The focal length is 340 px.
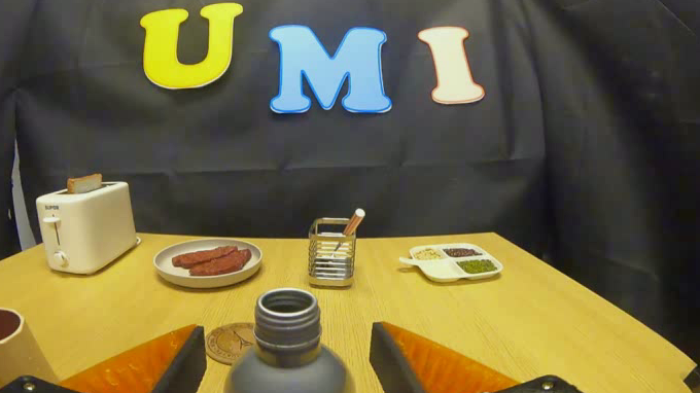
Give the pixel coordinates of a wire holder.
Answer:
(331, 253)

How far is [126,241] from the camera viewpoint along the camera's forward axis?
59.4cm

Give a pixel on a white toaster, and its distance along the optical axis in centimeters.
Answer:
(85,226), 46.5 centimeters

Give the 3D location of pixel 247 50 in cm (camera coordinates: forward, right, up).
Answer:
(82.4, -26.8, 46.7)

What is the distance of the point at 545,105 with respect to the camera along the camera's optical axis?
81.8 cm

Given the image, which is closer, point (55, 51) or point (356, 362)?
point (356, 362)

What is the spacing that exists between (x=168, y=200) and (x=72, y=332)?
2.002ft

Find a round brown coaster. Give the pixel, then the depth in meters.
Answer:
[229, 342], 0.327 meters

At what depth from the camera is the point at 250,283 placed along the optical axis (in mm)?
494

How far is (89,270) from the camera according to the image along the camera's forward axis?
46.4 cm

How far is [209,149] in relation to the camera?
842mm

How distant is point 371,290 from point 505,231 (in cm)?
55.2

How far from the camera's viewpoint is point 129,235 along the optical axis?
61.0 cm

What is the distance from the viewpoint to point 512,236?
862 millimetres

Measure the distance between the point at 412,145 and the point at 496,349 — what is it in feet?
2.121

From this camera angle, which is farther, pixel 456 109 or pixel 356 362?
pixel 456 109

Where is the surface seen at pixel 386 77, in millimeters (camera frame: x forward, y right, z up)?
(853, 108, 363)

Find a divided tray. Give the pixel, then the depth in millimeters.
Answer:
(452, 261), 550 millimeters

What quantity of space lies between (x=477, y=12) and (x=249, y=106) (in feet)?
2.548

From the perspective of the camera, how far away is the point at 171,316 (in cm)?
37.1

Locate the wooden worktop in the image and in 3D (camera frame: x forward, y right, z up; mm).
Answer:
[552,328], at (340, 265, -186)

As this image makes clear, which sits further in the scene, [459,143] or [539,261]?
[459,143]
